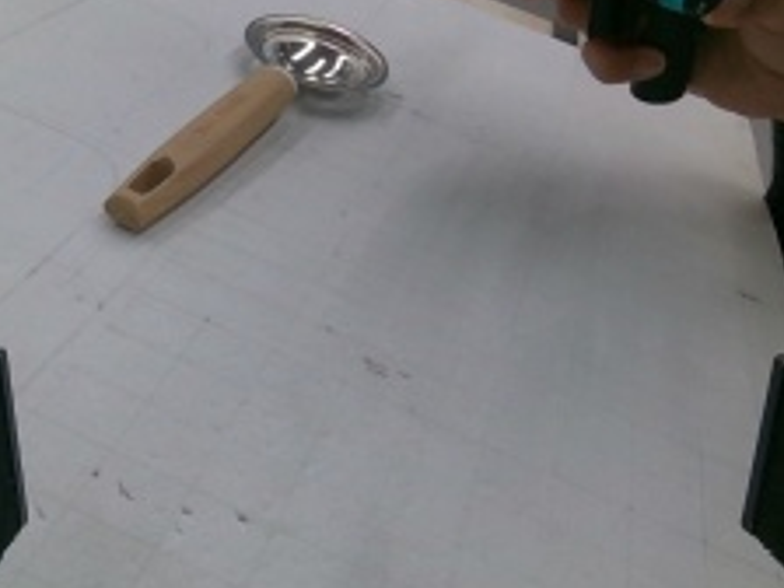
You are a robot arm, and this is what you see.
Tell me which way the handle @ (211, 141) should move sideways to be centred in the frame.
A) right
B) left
A) right

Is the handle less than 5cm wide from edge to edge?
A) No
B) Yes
B) Yes

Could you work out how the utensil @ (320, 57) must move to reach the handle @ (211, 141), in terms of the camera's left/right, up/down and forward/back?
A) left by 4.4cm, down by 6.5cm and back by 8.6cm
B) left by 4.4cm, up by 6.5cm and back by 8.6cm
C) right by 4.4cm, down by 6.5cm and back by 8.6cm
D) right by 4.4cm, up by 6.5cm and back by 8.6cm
A) left by 4.4cm, down by 6.5cm and back by 8.6cm

